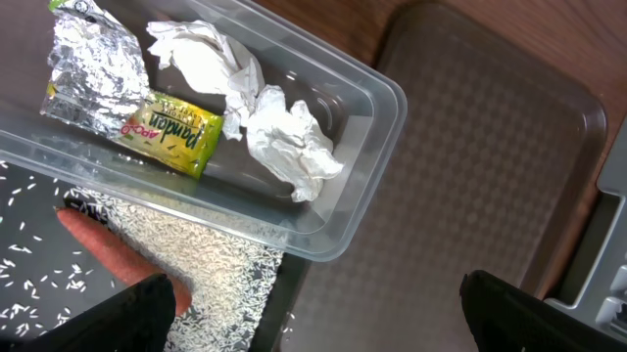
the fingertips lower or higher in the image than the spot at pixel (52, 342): higher
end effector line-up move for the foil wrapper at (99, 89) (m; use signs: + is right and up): [-0.164, 0.026]
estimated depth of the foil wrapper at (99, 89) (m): 0.239
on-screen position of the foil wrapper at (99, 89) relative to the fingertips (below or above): above
